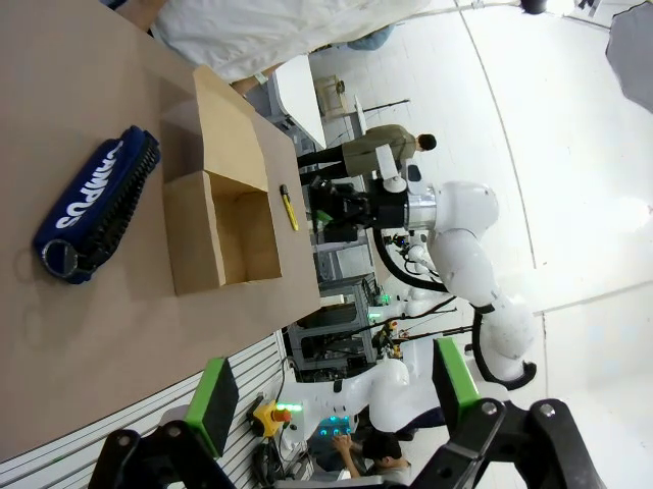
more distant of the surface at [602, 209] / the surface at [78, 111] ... the surface at [602, 209]
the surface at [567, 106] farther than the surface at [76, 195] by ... 309 centimeters
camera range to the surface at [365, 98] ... 420 centimeters
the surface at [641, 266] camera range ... 321 centimeters
